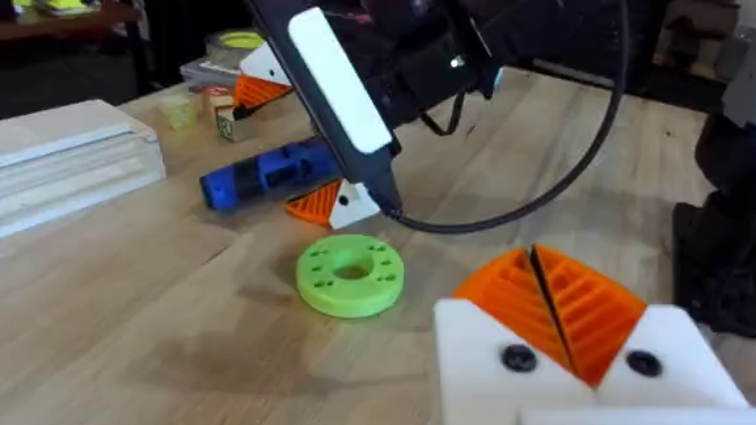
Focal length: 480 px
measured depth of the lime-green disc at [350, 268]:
0.411 m
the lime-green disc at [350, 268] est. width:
0.085 m
